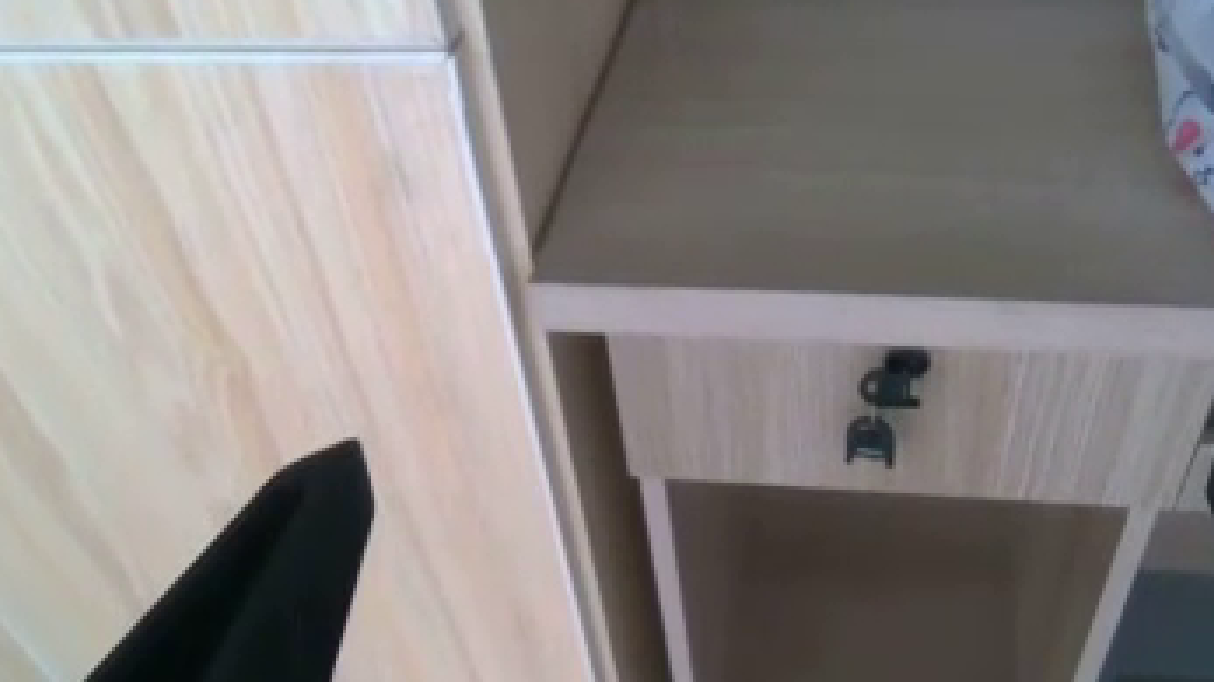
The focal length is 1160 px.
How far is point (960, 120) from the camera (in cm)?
58.4
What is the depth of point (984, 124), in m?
0.581
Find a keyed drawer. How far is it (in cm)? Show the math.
Pixel: (1065, 428)
Edge pixels: (621, 404), (1197, 435)
Span in pixels = sqrt((1197 - 621)**2 + (435 - 404)**2) = 577 px
Physical span ~ 28.1 cm
Depth = focal length * physical span / span in pixels = 1160 * 28.1 / 577 = 56.5 cm
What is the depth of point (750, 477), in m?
0.615
